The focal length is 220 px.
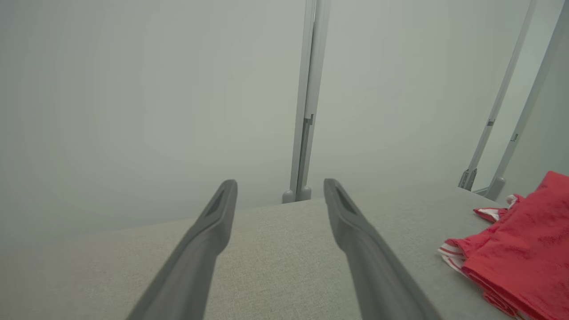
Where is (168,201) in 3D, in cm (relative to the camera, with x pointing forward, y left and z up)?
(61.8, 33.1, -9.0)

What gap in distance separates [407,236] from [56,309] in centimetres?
47.1

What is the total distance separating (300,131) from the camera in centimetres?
70.2

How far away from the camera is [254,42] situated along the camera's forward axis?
550 mm

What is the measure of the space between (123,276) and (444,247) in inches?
17.40

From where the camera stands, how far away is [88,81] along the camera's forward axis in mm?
450

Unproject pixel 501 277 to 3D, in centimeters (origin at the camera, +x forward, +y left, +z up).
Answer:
(24.5, -25.9, -12.9)

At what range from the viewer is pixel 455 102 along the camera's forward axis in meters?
0.898

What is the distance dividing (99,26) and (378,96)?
2.567 ft

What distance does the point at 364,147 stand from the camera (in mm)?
828

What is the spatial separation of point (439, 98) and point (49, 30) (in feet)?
3.884

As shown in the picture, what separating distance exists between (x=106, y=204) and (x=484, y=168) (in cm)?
165.6

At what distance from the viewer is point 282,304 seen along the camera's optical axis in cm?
23.5

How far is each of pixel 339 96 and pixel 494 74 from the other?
2.636 ft

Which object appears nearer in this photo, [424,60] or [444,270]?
[444,270]

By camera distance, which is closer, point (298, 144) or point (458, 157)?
point (298, 144)

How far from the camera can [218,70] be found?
54.3cm

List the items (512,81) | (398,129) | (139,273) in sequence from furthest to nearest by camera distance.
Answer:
(512,81), (398,129), (139,273)

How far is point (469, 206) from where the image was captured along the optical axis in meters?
0.478

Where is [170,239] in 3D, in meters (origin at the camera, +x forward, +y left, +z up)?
(0.334, 0.177, -0.108)

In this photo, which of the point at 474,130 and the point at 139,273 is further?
the point at 474,130

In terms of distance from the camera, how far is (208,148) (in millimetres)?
608

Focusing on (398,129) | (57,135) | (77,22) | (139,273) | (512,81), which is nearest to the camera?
(139,273)
